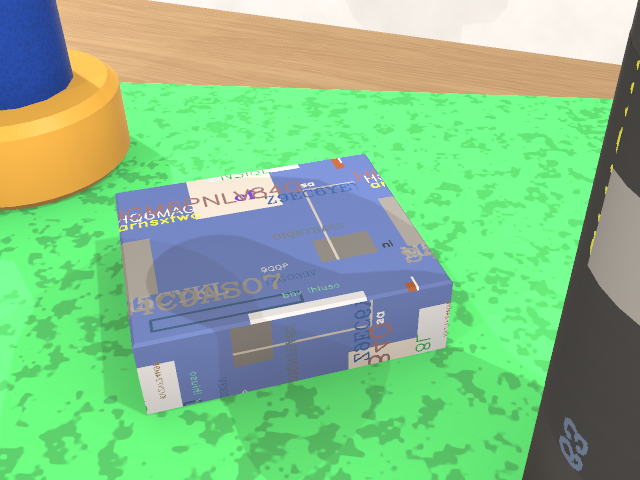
Relative to the camera, the point at [3, 147] sits at a depth of 26 cm.
Relative to the camera, the box at [273, 280] sits at a depth of 20 cm.
Relative to the camera, the point at [292, 369] sits at a depth of 20 cm.
Relative to the camera, the point at [112, 227] sits at a depth of 27 cm.
Relative to the camera, the point at [375, 466] sits at a depth of 18 cm.
Relative to the camera, the point at [575, 330] sits at a depth of 13 cm.
